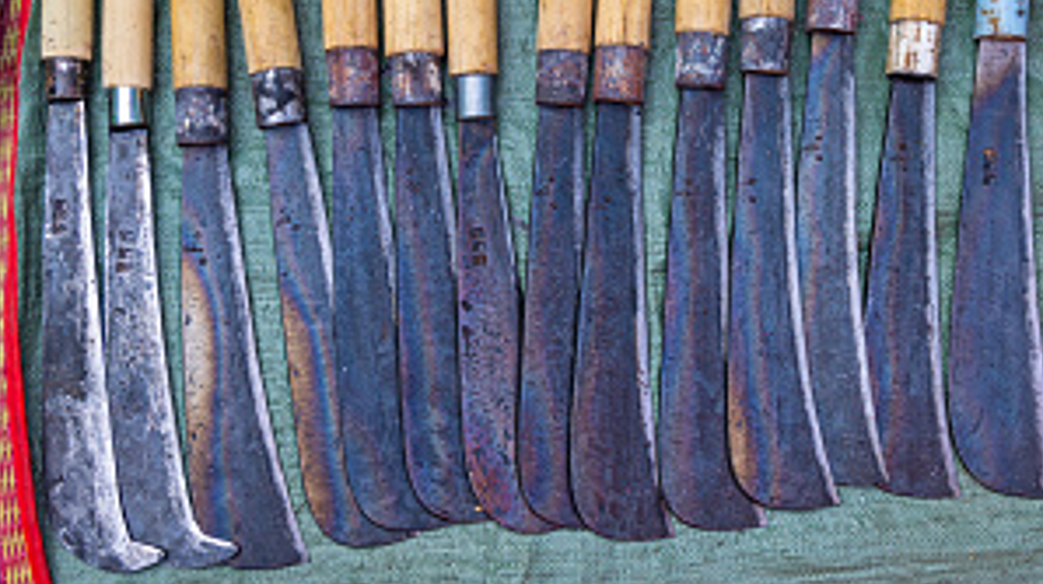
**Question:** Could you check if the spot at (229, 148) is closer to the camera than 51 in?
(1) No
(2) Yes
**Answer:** 2

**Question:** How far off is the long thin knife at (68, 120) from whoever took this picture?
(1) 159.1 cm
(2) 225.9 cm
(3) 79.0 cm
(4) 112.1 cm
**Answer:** 3

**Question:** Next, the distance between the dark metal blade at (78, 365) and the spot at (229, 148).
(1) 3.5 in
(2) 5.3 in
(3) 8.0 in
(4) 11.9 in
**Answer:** 2

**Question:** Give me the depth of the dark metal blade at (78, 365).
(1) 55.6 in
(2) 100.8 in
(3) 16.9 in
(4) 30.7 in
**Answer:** 4

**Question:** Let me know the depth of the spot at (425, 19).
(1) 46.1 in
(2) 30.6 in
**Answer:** 2

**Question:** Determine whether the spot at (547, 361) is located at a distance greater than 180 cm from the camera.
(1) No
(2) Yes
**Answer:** 1

